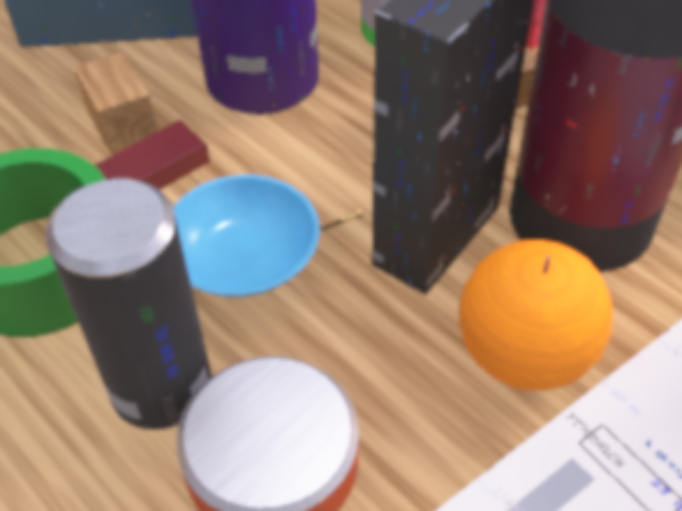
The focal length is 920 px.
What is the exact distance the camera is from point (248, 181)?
21.64 inches

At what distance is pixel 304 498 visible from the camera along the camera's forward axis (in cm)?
40.8

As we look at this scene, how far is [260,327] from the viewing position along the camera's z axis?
509mm

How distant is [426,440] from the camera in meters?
0.463

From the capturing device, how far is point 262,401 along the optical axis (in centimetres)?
43.9

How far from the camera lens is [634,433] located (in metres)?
0.429

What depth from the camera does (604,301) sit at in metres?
0.444

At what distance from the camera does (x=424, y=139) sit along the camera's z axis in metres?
0.433

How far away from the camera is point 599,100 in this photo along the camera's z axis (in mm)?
435
